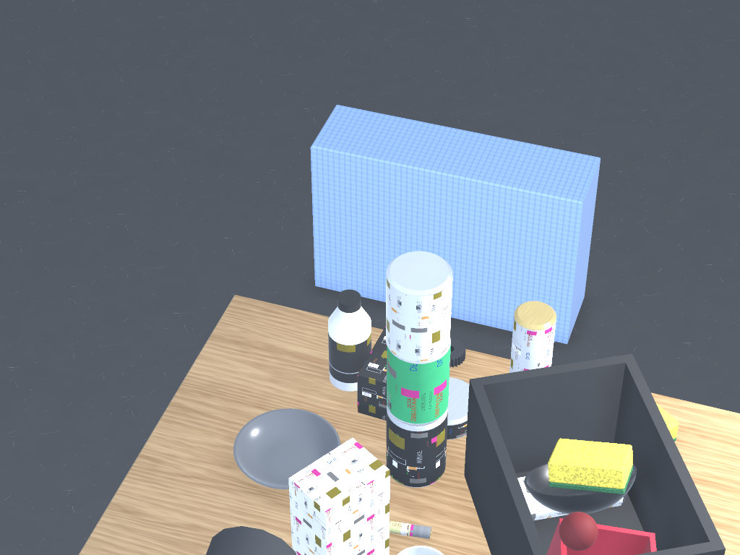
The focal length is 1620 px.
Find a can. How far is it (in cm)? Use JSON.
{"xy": [532, 336], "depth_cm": 201.9}
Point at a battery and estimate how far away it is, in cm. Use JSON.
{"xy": [410, 530], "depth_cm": 192.4}
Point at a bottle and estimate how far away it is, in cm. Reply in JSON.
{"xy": [348, 340], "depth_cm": 205.1}
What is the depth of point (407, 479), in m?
1.98
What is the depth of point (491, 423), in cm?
183.9
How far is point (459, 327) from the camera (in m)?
3.58
